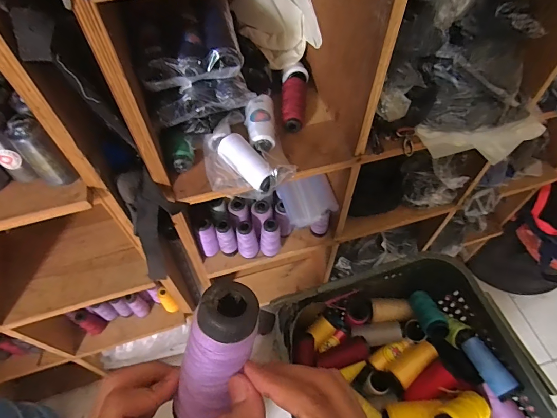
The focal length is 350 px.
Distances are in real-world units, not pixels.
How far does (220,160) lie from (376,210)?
441 mm

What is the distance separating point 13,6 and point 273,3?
42.2cm

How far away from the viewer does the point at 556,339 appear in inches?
52.33

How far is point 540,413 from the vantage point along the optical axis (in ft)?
1.889

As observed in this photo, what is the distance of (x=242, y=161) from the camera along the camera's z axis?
0.566m

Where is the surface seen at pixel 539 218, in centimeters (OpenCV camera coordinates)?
(76.2, 2.8, 102.3)

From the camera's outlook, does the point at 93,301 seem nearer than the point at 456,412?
No

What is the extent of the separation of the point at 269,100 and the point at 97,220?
1.792 feet

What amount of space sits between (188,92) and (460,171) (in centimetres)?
62.4

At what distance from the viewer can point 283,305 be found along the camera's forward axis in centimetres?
62.8

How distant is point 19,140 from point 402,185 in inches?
28.94

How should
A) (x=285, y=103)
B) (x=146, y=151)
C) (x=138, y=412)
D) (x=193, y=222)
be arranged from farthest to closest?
(x=193, y=222)
(x=285, y=103)
(x=146, y=151)
(x=138, y=412)

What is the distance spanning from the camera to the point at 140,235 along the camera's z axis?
2.062 feet

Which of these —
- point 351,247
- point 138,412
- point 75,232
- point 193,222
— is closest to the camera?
point 138,412

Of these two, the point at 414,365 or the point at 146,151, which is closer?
the point at 146,151

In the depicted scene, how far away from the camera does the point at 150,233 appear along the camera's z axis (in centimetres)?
62.7

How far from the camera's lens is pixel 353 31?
51.2cm

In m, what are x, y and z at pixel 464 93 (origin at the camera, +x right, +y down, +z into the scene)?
(0.329, -0.205, 0.621)

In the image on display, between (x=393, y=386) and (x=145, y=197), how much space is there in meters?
0.596

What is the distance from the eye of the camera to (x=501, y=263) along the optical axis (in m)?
1.294

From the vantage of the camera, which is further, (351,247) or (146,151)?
(351,247)

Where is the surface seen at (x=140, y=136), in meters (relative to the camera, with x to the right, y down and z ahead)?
(-0.192, -0.100, 0.488)

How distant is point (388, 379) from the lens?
707mm
